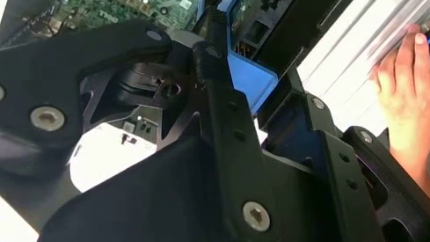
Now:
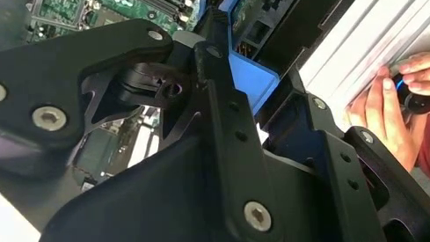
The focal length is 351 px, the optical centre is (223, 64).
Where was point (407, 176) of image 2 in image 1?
on the gripper
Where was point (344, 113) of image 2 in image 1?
[371, 73]
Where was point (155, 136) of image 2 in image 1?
hidden
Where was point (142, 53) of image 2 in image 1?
on the gripper
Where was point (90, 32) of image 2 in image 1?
on the gripper
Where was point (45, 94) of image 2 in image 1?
on the gripper
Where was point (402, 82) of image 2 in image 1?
out of view
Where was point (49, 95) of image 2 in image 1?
on the gripper
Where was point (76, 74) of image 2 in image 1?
on the gripper
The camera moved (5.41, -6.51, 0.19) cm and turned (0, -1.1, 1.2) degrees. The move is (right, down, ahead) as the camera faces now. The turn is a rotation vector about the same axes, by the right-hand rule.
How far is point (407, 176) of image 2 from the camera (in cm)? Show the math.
In image 1: it moves with the camera, so can't triangulate
Depth by eye ≈ 10.4 cm
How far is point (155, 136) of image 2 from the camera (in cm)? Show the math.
In image 1: hidden, so can't triangulate
Depth by eye ≈ 51.4 cm
